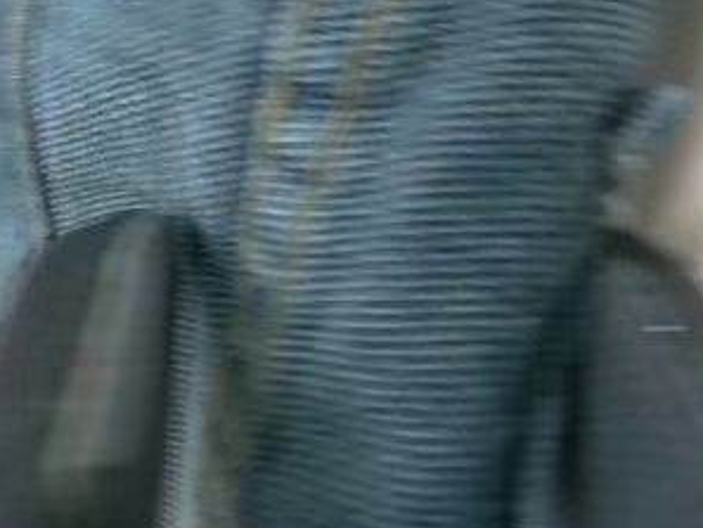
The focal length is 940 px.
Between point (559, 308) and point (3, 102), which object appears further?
point (3, 102)

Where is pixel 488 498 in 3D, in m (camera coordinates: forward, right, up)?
(0.084, 0.012, -0.020)

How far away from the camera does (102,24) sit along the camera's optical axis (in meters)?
0.11

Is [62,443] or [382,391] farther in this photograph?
[382,391]

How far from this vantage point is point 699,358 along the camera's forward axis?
0.07 meters

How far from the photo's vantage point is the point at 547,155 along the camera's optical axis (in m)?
0.08

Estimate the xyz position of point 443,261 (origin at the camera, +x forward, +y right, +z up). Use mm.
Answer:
(83, 8, 0)

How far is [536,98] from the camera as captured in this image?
0.08m

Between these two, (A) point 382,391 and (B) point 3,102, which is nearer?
(A) point 382,391

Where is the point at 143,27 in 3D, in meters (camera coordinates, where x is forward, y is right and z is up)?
(0.103, -0.024, 0.027)

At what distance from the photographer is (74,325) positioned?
0.07 m

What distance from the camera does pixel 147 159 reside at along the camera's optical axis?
0.335 ft

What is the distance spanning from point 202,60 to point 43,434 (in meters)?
0.05

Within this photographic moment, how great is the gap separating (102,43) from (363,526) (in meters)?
0.06

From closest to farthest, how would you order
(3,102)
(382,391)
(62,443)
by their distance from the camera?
(62,443), (382,391), (3,102)

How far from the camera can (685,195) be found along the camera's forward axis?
0.09m

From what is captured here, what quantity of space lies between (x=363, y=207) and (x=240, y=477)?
0.03 metres

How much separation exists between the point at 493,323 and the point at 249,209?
0.087 feet

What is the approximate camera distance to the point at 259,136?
9.2 centimetres

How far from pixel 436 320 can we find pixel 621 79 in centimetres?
2.8

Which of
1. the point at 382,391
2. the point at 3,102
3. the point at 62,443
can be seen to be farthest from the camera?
the point at 3,102

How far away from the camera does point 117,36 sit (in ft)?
0.35

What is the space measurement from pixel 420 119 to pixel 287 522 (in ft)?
0.13
